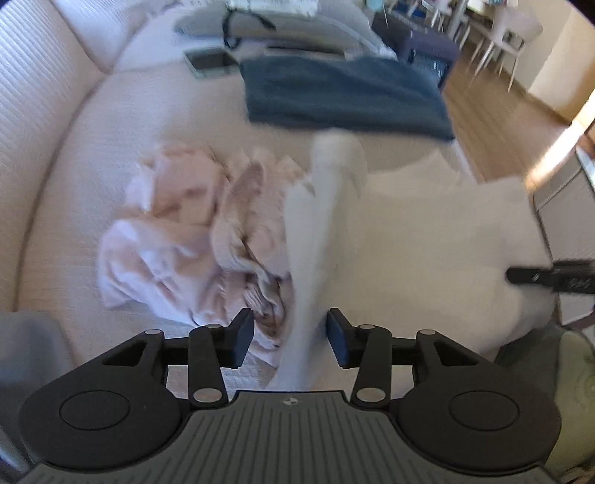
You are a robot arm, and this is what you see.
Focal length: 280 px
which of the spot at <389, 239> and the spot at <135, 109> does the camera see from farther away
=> The spot at <135, 109>.
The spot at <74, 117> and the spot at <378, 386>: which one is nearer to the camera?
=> The spot at <378, 386>.
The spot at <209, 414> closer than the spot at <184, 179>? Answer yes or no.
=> Yes.
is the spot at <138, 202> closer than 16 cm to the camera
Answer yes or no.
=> No.
